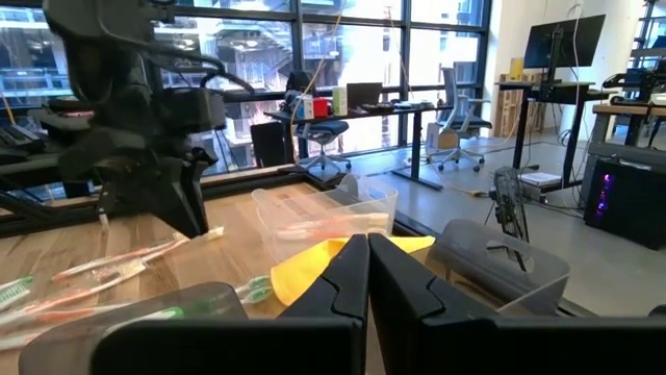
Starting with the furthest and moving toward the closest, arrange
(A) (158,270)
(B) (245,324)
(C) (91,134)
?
(A) (158,270)
(C) (91,134)
(B) (245,324)

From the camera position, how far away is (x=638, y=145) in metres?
2.502

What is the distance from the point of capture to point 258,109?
11.934 feet

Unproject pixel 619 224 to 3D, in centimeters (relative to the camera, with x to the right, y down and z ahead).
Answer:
(201.8, 26.1, 239.2)

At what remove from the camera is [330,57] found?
13.230 ft

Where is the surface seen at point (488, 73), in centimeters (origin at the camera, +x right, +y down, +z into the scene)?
(230.3, -176.8, 515.6)

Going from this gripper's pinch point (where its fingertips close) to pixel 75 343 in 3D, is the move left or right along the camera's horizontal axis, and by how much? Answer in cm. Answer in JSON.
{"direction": "left", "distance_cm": 19.5}

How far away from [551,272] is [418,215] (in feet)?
8.363

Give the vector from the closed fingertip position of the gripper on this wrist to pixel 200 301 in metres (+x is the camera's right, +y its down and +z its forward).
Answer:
(-0.125, 0.075, 0.167)

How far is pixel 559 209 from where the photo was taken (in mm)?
2856

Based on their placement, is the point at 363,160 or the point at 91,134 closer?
the point at 91,134

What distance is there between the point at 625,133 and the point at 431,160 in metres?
1.936

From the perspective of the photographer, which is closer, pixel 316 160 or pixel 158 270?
pixel 158 270

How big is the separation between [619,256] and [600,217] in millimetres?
483

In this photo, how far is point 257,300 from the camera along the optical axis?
1.284 feet

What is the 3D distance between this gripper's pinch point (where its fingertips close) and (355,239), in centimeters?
1.2

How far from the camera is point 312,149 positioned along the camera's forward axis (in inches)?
156.33

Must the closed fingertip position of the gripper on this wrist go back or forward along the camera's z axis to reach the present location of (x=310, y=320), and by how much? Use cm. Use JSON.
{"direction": "back", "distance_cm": 7.4}

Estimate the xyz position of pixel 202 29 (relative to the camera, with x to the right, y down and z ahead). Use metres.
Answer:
(-1.363, -1.578, 3.323)

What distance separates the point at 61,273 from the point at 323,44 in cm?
393.8

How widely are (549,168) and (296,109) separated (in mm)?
2811

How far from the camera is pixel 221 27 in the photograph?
3.396 m

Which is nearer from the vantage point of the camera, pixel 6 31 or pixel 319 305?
pixel 319 305

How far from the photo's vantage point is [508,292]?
364 mm

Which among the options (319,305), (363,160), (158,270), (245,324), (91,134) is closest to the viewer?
(245,324)

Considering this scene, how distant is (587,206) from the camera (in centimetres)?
260.8

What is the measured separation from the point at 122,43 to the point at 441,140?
13.384 feet
